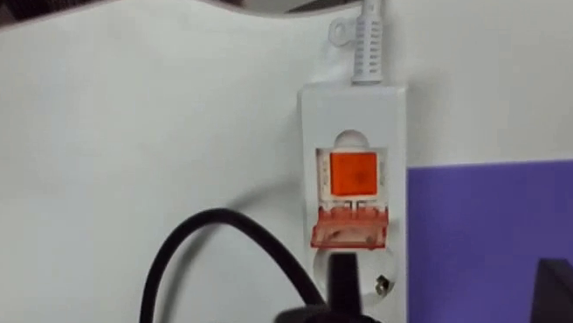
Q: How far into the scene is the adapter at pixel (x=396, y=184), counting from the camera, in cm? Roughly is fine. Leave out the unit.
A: 28
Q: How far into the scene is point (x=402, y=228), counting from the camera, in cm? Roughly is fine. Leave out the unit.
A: 29
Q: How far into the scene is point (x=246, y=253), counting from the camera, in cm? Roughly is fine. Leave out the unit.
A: 34
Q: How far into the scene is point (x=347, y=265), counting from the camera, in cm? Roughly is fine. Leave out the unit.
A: 15
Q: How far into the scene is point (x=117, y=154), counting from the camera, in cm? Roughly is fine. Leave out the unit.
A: 35
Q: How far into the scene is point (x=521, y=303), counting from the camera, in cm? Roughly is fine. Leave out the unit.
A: 32
